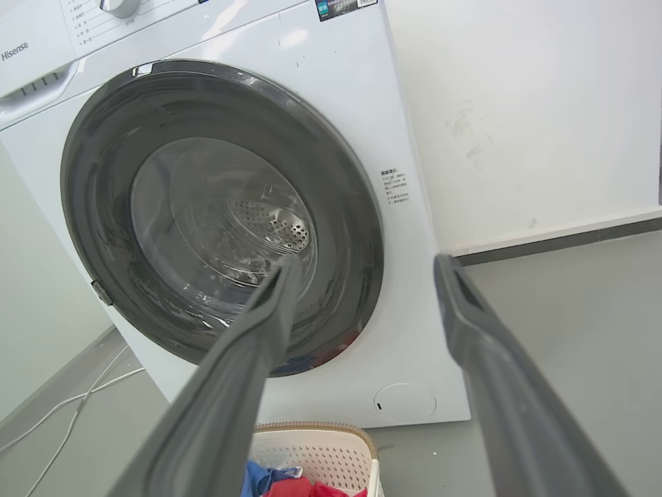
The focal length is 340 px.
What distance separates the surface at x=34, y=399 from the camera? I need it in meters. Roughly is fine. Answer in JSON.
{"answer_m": 1.16}

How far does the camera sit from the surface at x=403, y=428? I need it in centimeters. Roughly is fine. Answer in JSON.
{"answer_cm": 68}

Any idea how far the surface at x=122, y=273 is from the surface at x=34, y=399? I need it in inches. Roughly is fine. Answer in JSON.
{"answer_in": 38}

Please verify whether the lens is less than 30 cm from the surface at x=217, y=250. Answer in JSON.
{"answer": false}

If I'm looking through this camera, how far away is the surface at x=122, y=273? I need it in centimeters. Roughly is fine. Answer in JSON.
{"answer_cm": 58}

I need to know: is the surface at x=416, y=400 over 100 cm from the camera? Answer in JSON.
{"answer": false}

